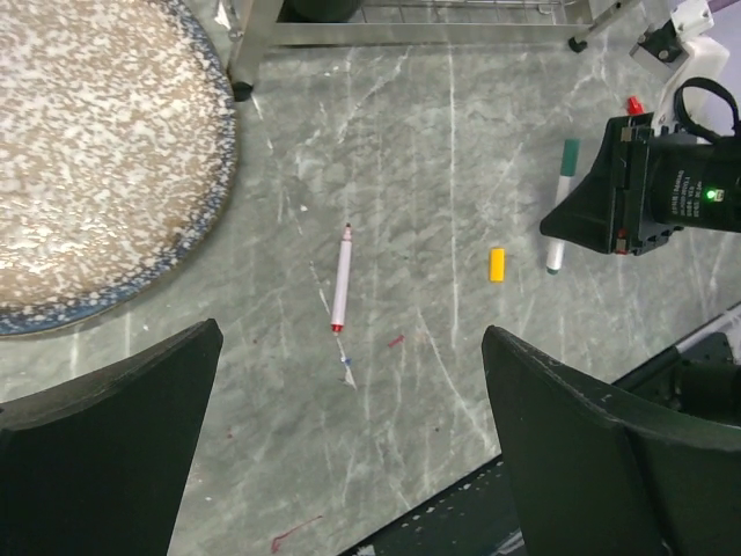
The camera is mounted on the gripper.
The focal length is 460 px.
### teleop check: sideways distance from claw to the yellow cap?
A) left: 123mm
B) right: 123mm
B

### In this wrist-cam shot, is the speckled plate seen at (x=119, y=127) right of the fingers?
A) Yes
B) No
B

